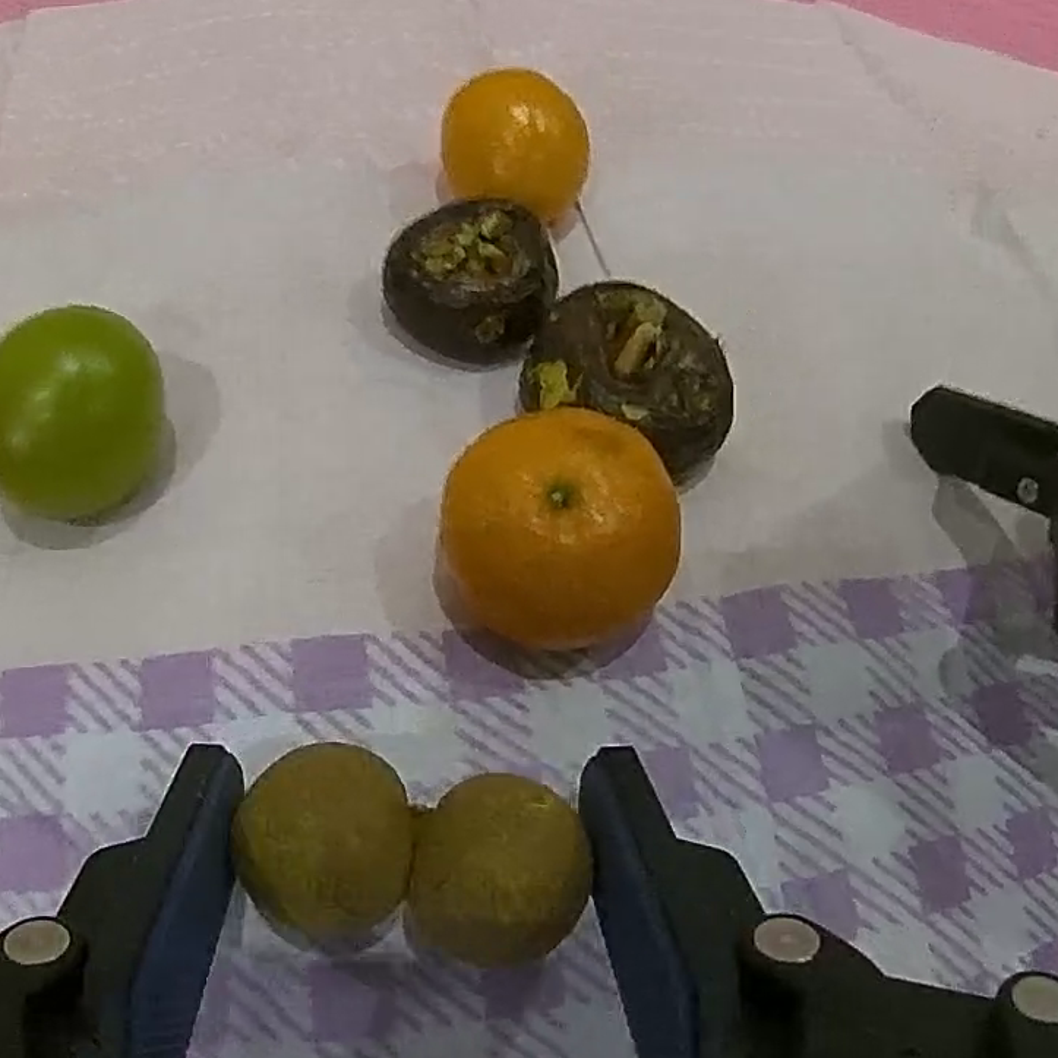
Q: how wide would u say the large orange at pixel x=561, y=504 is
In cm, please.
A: ~3.7 cm
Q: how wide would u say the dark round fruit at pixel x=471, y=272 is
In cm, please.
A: ~3.5 cm
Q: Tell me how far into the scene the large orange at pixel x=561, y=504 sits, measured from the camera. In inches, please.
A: ~5.2 in
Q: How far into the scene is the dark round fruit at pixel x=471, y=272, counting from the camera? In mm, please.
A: ~173 mm
